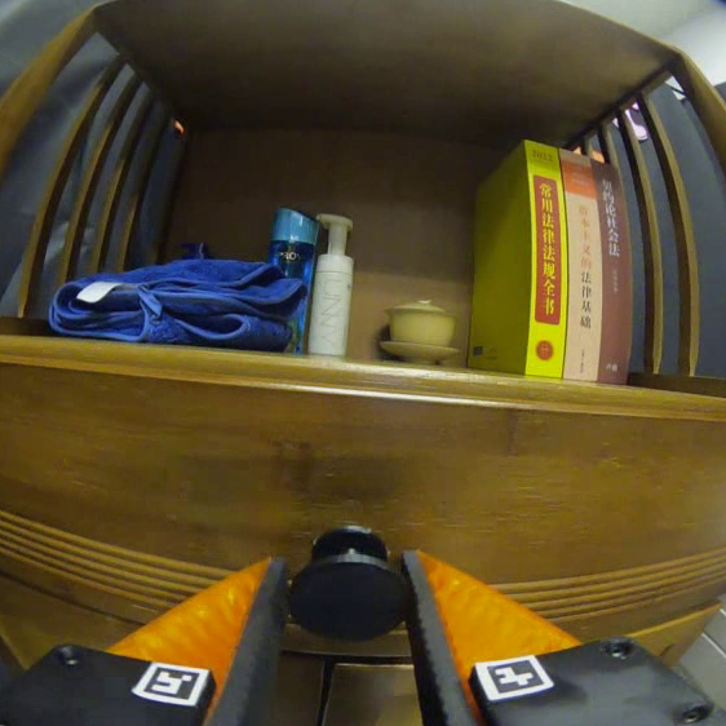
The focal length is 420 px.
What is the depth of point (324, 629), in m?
0.12
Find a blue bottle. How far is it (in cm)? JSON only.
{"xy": [295, 237], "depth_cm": 45.1}
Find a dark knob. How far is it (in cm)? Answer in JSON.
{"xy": [346, 598], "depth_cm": 11.6}
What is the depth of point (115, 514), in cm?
15.4
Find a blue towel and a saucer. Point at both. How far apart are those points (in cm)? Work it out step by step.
Blue towel: at (197, 301), depth ≈ 26.3 cm
Saucer: at (420, 353), depth ≈ 45.0 cm
Offset in the image plane ≈ 18.1 cm
Depth offset = 45.0 − 26.3 = 18.7 cm
Total distance = √(offset in the image plane² + depth offset²) = √(18.1² + 18.7²) = 26.0 cm
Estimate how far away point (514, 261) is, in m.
0.39
